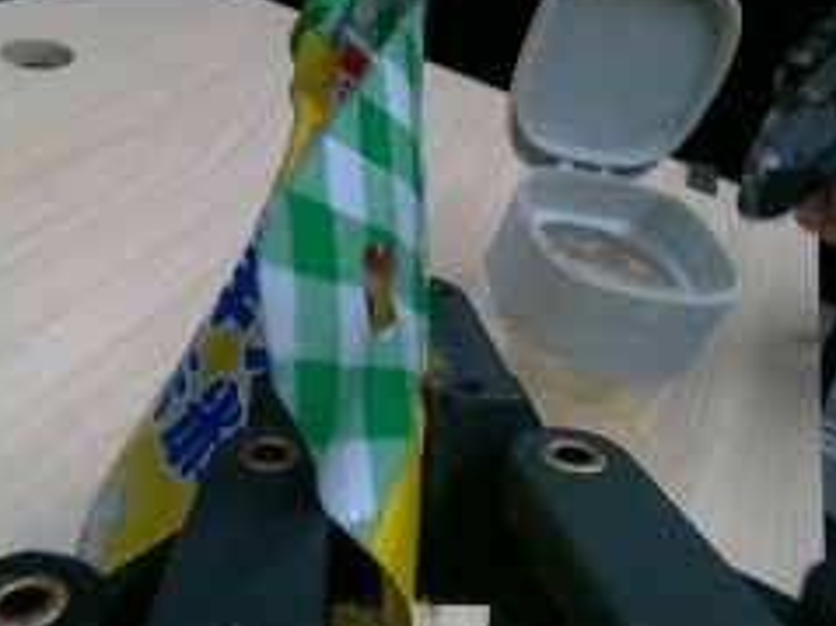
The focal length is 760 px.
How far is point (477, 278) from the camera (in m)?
0.411
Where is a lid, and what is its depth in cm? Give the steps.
Location: (634, 29)
Edge pixels: (526, 37), (712, 99)
Size in the image = √((712 - 526)² + (99 - 37)²) = 196 px
Physical size ≈ 7.6 cm
Depth = focal length · physical size / size in the image = 760 · 7.6 / 196 = 29.5 cm
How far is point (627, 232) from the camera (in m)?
0.292
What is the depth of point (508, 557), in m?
0.076
